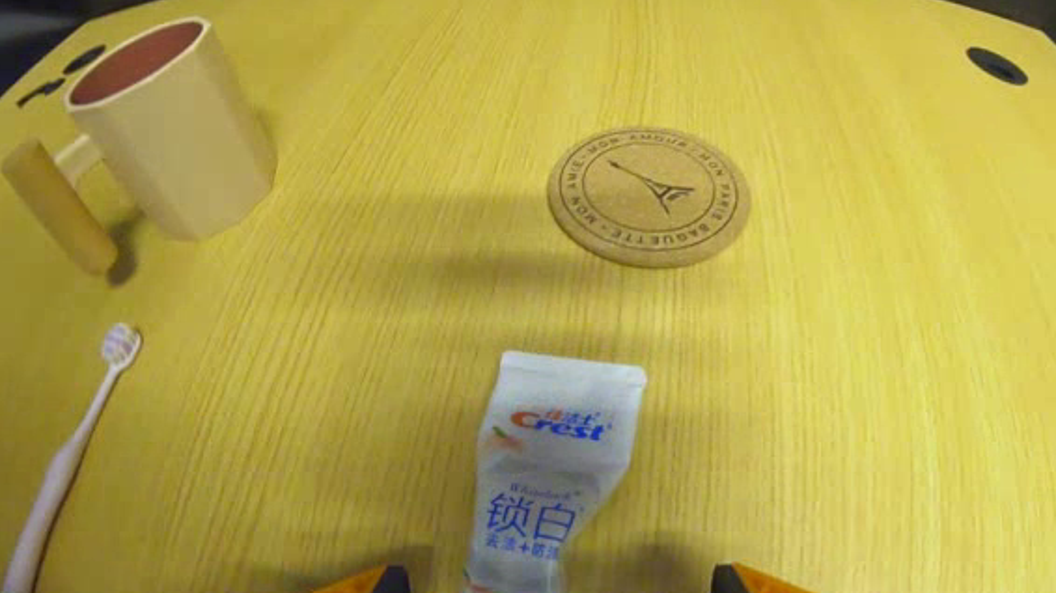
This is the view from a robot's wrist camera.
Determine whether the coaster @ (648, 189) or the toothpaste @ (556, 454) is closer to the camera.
the toothpaste
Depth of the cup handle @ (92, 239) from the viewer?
roughly 21.1 cm
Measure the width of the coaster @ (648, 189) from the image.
roughly 9.0 cm
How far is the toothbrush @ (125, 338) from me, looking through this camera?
roughly 22.5 cm
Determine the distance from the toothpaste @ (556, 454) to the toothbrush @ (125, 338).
roughly 20.5 cm
